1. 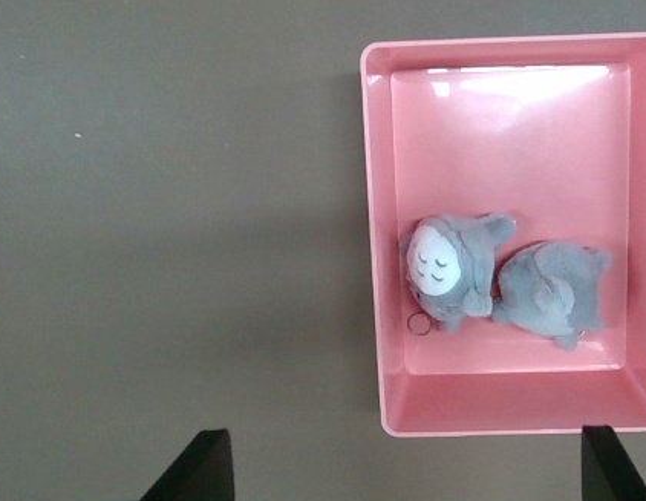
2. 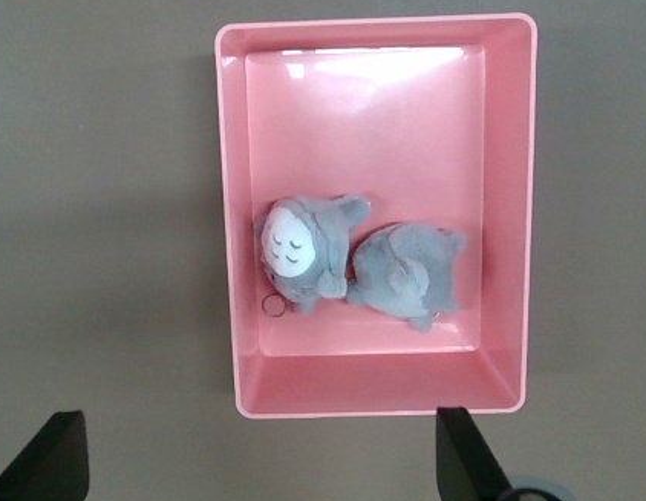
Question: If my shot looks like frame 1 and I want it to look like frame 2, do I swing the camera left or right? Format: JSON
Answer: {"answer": "right"}

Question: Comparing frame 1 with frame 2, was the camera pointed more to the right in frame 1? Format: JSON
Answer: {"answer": "no"}

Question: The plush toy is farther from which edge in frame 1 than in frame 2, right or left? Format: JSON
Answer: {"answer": "left"}

